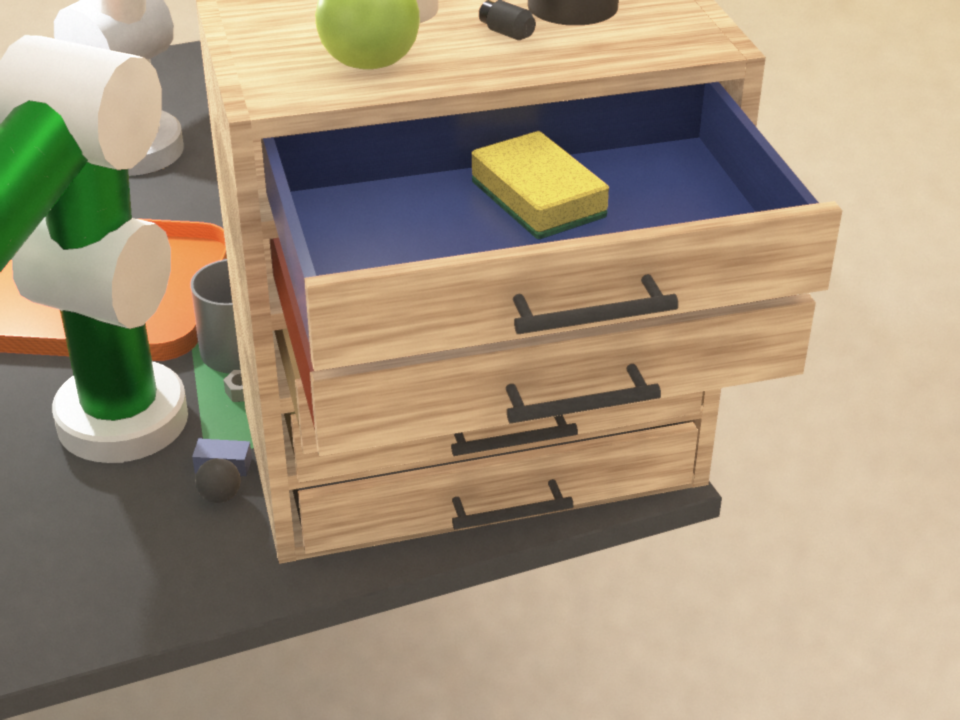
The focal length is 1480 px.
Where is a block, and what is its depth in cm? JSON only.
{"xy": [223, 451], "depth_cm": 145.3}
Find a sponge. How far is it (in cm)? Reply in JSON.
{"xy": [539, 185], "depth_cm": 112.3}
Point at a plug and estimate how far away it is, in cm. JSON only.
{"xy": [507, 19], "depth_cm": 117.6}
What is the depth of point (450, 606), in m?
2.171
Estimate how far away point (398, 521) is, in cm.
135.4
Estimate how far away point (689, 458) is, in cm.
140.3
